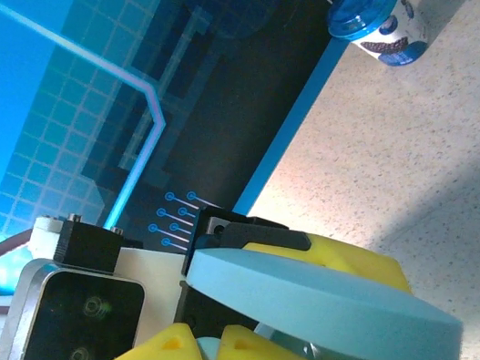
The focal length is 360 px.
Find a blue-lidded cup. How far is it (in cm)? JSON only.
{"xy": [380, 22], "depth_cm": 41.1}
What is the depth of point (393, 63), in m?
0.476
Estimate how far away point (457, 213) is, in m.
0.349
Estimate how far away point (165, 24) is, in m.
0.571
